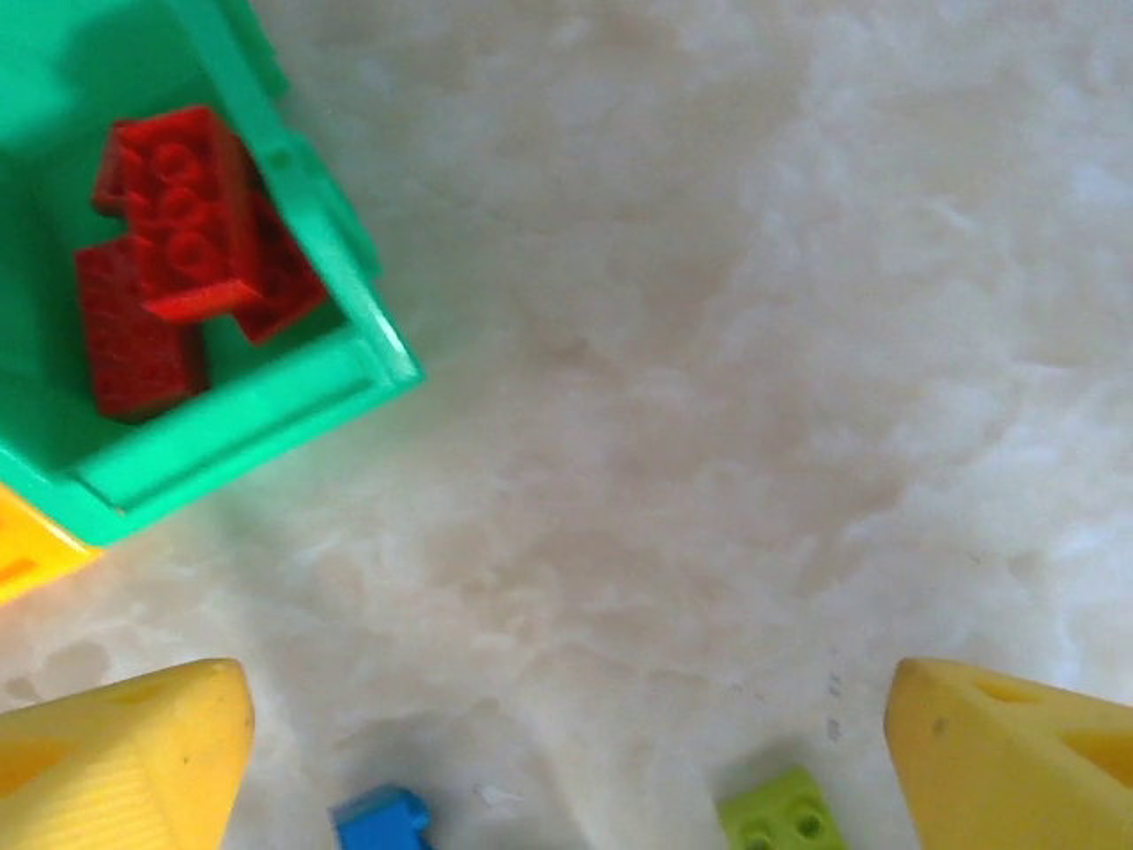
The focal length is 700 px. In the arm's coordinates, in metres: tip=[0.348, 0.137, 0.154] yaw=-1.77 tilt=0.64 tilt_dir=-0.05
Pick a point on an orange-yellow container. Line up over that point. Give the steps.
Orange-yellow container: pixel (41, 553)
Where the gripper would land: (615, 612)
Gap right in the image: about -0.179 m
Gap up in the image: about 0.020 m
Image right, in the arm's axes = (cos(yaw), sin(yaw)) = (cos(-1.77), sin(-1.77)) = (-0.198, -0.980)
Image up, in the arm's axes = (-sin(yaw), cos(yaw)) = (0.980, -0.198)
Move = gap right * image right + gap up * image up = -0.179 * (-0.198, -0.980) + 0.020 * (0.980, -0.198) = (0.055, 0.171) m
Target = tip + move = (0.348, 0.137) + (0.055, 0.171) = (0.403, 0.308) m
Distance to move = sqrt(0.055^2 + 0.171^2) = 0.180 m
Lined up before moving (within 0.02 m)? 0.180 >= 0.02, so no
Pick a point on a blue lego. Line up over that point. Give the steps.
Blue lego: pixel (386, 819)
Where the gripper would land: (615, 612)
Gap right in the image: about -0.067 m
Gap up in the image: about -0.057 m
Image right, in the arm's axes = (cos(yaw), sin(yaw)) = (cos(-1.77), sin(-1.77)) = (-0.198, -0.980)
Image up, in the arm's axes = (-sin(yaw), cos(yaw)) = (0.980, -0.198)
Move = gap right * image right + gap up * image up = -0.067 * (-0.198, -0.980) + (-0.057) * (0.980, -0.198) = (-0.043, 0.077) m
Target = tip + move = (0.348, 0.137) + (-0.043, 0.077) = (0.305, 0.214) m
Distance to move = sqrt((-0.043)^2 + 0.077^2) = 0.088 m
Lined up before moving (within 0.02 m)? 0.088 >= 0.02, so no
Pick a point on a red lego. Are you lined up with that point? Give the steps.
Red lego: pixel (183, 160)
Where the gripper would land: (615, 612)
Gap right in the image: about -0.135 m
Gap up in the image: about 0.145 m
Image right, in the arm's axes = (cos(yaw), sin(yaw)) = (cos(-1.77), sin(-1.77)) = (-0.198, -0.980)
Image up, in the arm's axes = (-sin(yaw), cos(yaw)) = (0.980, -0.198)
Move = gap right * image right + gap up * image up = -0.135 * (-0.198, -0.980) + 0.145 * (0.980, -0.198) = (0.169, 0.104) m
Target = tip + move = (0.348, 0.137) + (0.169, 0.104) = (0.517, 0.241) m
Distance to move = sqrt(0.169^2 + 0.104^2) = 0.198 m
Lined up (within 0.02 m)? 0.198 >= 0.02, so no
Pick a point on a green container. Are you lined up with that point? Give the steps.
Green container: pixel (84, 62)
Where the gripper would land: (615, 612)
Gap right in the image: about -0.191 m
Gap up in the image: about 0.198 m
Image right, in the arm's axes = (cos(yaw), sin(yaw)) = (cos(-1.77), sin(-1.77)) = (-0.198, -0.980)
Image up, in the arm's axes = (-sin(yaw), cos(yaw)) = (0.980, -0.198)
Move = gap right * image right + gap up * image up = -0.191 * (-0.198, -0.980) + 0.198 * (0.980, -0.198) = (0.232, 0.148) m
Target = tip + move = (0.348, 0.137) + (0.232, 0.148) = (0.580, 0.285) m
Distance to move = sqrt(0.232^2 + 0.148^2) = 0.275 m
Lined up (within 0.02 m)? 0.275 >= 0.02, so no
